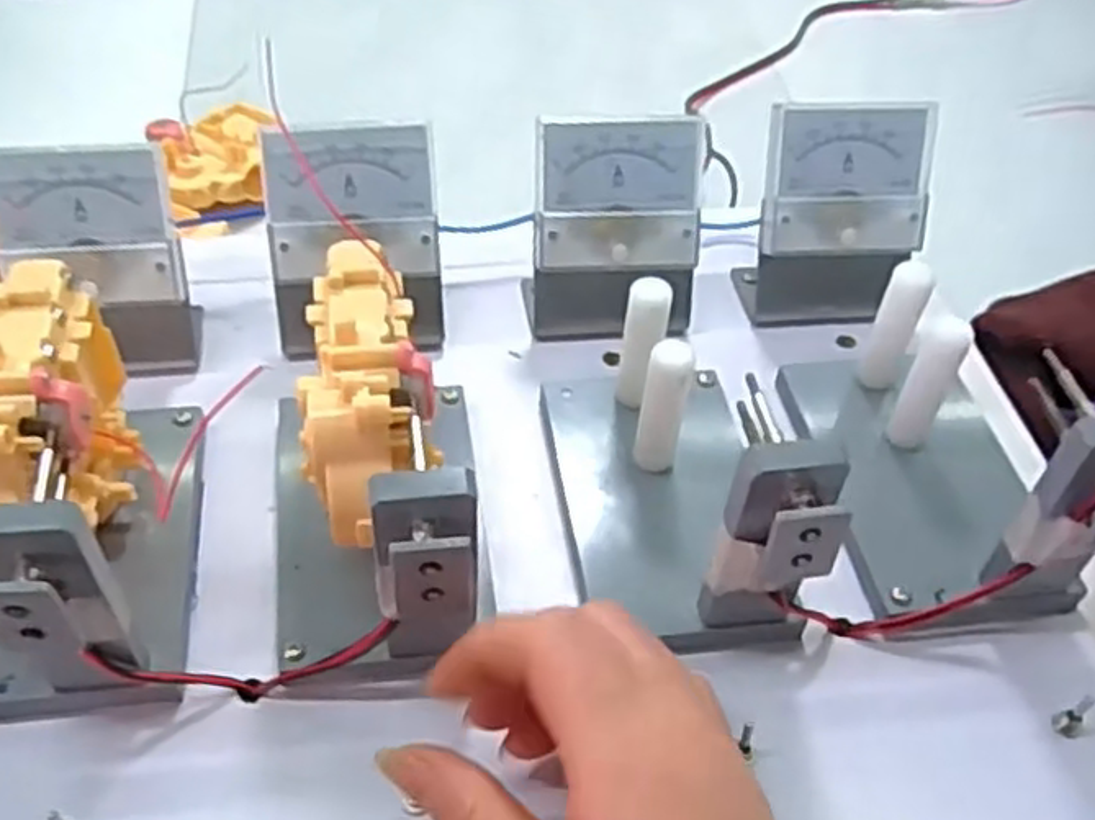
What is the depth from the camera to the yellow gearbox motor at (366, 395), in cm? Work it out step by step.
Opposite edges: (364, 240), (364, 549)
True span parallel to the image plane ≈ 9.1 cm
Span in pixels = 549 − 240 = 309 px
Focal length ≈ 1020 px
Depth = focal length × true span ÷ span in pixels = 1020 × 9.1 ÷ 309 = 30.0 cm
